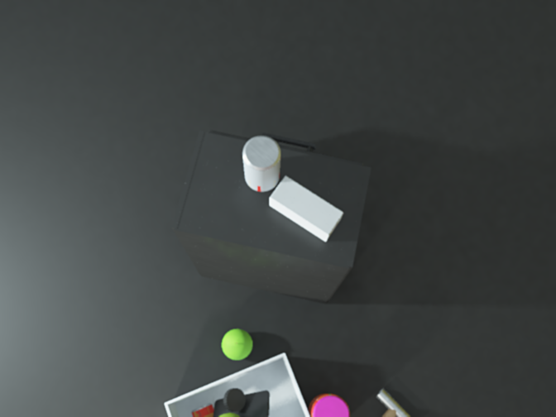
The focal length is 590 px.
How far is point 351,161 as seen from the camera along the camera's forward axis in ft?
3.84

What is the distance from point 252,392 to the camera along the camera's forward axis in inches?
58.48

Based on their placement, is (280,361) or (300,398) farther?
(280,361)

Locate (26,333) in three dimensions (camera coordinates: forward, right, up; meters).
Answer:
(1.522, -0.645, -0.322)

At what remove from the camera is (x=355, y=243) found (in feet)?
3.63

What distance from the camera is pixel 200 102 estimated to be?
1.72 m

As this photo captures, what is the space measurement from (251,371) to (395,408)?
374 mm

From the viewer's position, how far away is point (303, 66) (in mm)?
1764

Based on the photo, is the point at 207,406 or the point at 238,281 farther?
the point at 238,281

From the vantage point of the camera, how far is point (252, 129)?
1.70 m

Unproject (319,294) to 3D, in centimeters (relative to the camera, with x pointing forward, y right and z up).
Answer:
(144.0, 10.3, -21.2)

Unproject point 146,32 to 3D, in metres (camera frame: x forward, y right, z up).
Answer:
(1.787, -0.397, 0.533)

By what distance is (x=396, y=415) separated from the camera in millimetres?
1459

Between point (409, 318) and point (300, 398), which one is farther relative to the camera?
point (409, 318)

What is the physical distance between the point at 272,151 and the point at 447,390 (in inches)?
33.83

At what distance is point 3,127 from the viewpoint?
1688mm

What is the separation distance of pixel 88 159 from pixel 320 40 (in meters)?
0.77

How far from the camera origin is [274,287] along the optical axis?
1.48m

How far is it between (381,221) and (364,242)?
0.08 meters

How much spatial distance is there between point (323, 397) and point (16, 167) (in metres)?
1.05

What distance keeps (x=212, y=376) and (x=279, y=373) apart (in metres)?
0.17
